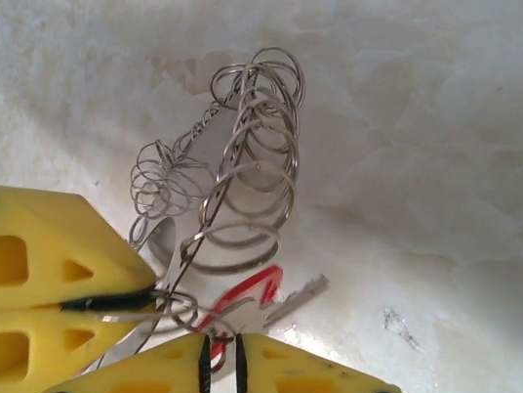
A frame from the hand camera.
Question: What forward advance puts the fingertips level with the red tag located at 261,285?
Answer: About 7.9 cm.

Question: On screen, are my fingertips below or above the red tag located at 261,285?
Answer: Below.

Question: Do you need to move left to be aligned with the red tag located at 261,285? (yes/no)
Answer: No.

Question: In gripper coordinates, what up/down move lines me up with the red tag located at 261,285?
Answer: Down by 4.0 cm.

